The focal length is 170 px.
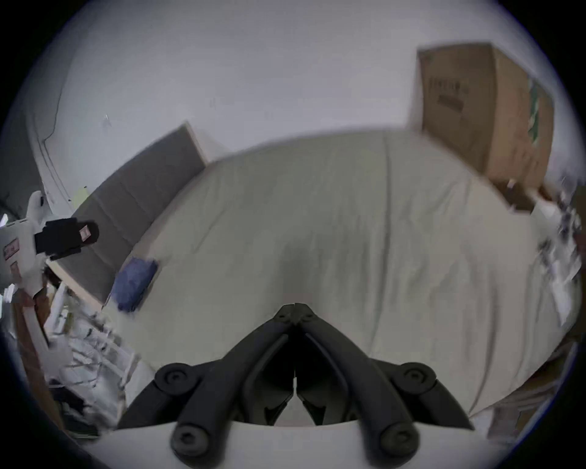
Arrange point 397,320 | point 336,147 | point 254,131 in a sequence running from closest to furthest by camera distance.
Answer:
point 397,320, point 336,147, point 254,131

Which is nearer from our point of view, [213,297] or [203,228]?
[213,297]

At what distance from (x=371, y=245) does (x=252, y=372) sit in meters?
0.32

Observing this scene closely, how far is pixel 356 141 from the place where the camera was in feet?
2.29

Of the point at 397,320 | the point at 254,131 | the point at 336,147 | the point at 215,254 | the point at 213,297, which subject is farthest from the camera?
the point at 254,131

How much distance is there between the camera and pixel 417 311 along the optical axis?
0.678 ft

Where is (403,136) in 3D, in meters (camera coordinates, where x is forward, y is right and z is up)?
(0.666, 0.554, 0.495)

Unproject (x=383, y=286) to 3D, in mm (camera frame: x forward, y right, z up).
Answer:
(253, 150, -86)

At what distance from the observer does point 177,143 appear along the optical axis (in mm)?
863

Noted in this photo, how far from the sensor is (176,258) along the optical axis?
17.52 inches

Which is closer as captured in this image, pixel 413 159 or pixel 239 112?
pixel 413 159

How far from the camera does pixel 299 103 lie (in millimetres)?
807

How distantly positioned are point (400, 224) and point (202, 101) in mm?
1294

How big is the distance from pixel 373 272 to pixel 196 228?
53.6cm

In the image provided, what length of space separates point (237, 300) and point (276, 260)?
11.1 centimetres

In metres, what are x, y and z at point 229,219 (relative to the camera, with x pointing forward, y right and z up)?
(0.504, -0.194, 0.046)

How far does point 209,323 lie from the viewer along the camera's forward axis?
0.28 metres

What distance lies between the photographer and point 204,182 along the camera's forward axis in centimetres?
84.6

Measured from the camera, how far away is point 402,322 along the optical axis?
0.673 ft

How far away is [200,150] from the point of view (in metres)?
1.08

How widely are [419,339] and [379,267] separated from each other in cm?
14.2

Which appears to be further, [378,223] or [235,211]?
[235,211]

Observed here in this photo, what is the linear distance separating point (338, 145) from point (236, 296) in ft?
2.36
